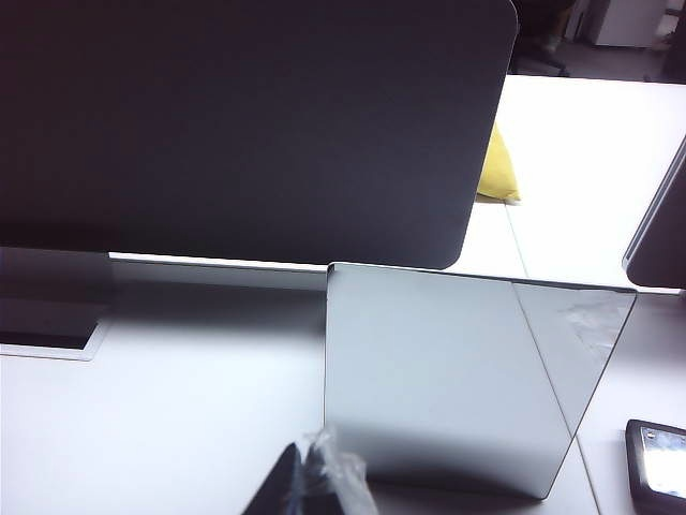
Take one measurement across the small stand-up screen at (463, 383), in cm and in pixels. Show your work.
True size ≈ 19.0 cm
Edge pixels: (325, 370), (592, 396)
Size in pixels = √((592 - 325)² + (396 - 370)²) = 268 px
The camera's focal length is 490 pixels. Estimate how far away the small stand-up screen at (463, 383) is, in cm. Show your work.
Distance = focal length × true size / size in pixels = 490 × 19.0 / 268 = 34.7 cm
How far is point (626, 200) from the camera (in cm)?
78.5
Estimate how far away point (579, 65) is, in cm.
294.6
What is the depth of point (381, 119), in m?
0.468
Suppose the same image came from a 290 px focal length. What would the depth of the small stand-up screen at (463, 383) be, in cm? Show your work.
Distance = focal length × true size / size in pixels = 290 × 19.0 / 268 = 20.6 cm
